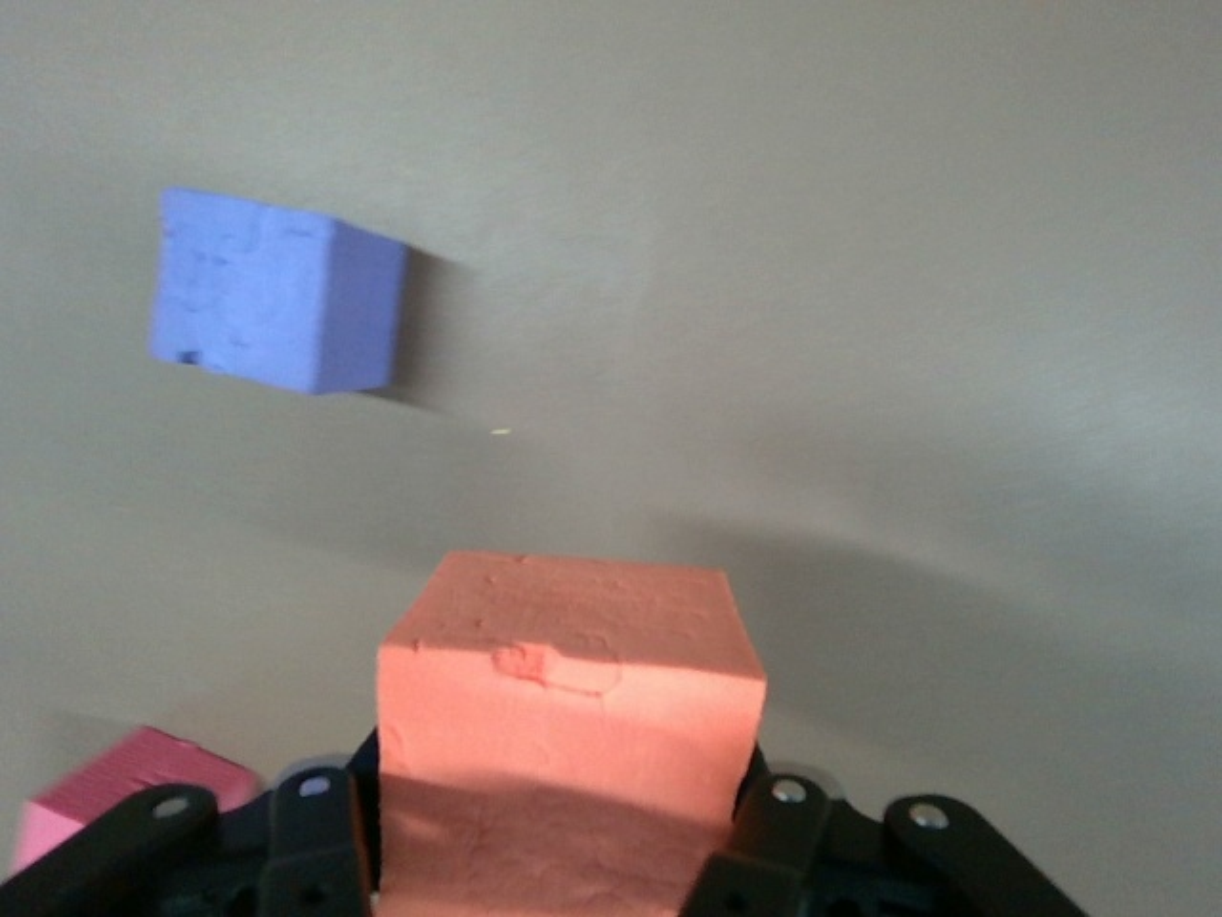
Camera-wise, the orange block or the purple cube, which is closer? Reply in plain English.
Looks like the orange block.
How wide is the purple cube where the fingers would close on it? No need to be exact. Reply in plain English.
Probably around 6 centimetres.
